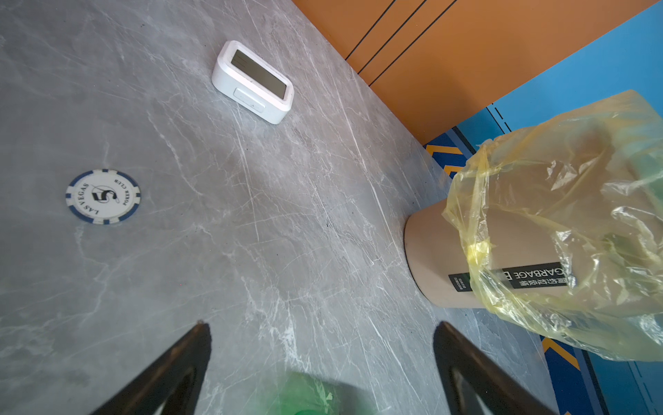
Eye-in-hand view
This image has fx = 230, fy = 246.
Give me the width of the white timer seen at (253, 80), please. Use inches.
About 2.3 inches.
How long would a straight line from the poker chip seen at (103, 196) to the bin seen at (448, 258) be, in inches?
They're about 14.6 inches apart.
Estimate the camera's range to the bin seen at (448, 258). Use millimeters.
I'd estimate 317 millimeters.
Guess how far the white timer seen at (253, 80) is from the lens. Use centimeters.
Around 25.7 centimeters.
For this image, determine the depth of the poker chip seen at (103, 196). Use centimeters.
I'd estimate 17.0 centimeters.
